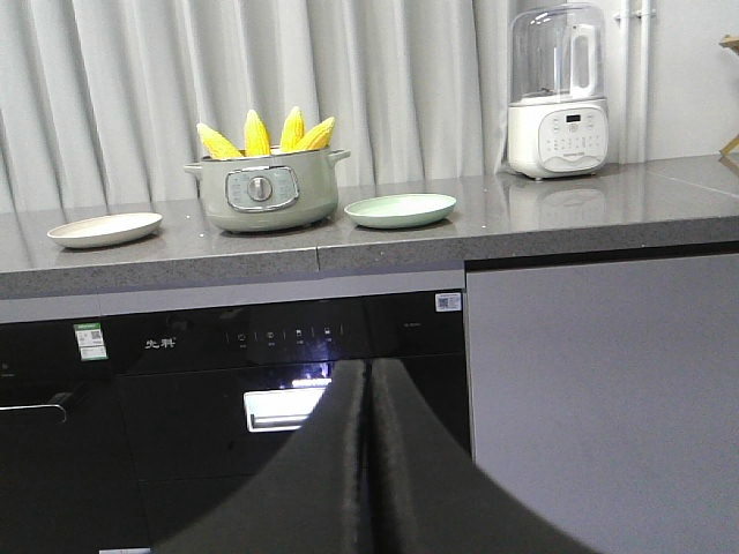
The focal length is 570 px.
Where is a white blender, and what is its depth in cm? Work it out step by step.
Pixel: (559, 95)
Endpoints: (510, 91), (604, 91)
Size in the image = 604 - 510 = 94 px
Real size ≈ 21.5 cm
Distance from the camera = focal length · real size / size in the image = 570 · 21.5 / 94 = 130.4 cm
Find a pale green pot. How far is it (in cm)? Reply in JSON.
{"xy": [266, 191], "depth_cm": 94.3}
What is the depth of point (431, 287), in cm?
90.8
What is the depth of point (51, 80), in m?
1.454
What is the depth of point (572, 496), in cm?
100.2
